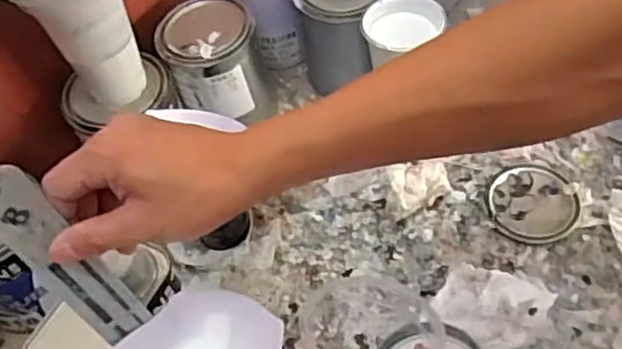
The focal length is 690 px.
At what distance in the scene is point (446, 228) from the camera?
69.9 centimetres

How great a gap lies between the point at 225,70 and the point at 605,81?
1.442 ft

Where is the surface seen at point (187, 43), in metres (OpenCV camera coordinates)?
(-0.126, -0.136, 0.716)

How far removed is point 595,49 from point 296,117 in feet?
0.53

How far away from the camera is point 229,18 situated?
0.73 m

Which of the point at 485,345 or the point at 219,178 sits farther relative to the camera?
the point at 485,345

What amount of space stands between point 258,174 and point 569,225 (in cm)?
41.7

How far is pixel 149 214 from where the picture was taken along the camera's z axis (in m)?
0.38

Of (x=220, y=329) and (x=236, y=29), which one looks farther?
(x=236, y=29)

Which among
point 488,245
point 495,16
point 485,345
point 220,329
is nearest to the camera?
point 495,16

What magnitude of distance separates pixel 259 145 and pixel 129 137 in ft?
0.23

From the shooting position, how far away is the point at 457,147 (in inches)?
15.54

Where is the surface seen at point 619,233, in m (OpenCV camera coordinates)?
(0.305, 0.058, 0.669)

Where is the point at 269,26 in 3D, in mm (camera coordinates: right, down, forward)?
(-46, -171, 793)

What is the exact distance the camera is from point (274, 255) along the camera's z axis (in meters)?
0.70

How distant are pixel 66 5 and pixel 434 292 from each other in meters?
0.41

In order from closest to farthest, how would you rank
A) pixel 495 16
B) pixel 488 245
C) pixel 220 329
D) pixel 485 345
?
pixel 495 16 < pixel 220 329 < pixel 485 345 < pixel 488 245

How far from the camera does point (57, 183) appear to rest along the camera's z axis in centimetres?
38.4

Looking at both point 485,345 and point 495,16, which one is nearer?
point 495,16

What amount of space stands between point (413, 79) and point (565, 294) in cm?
36.3

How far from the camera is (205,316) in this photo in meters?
0.49

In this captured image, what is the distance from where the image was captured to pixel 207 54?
70.4cm

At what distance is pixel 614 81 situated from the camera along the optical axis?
1.154 ft
